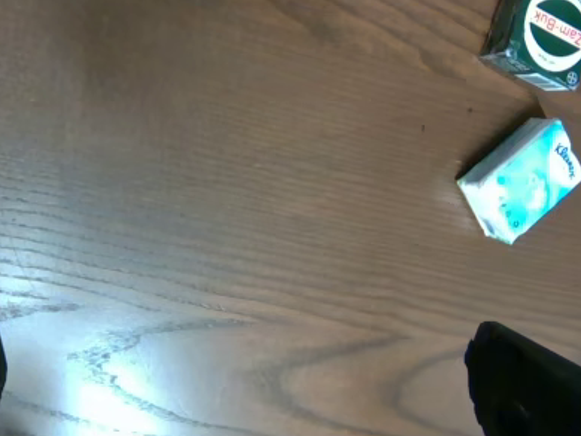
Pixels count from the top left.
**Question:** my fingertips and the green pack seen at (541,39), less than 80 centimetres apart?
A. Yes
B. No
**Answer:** A. Yes

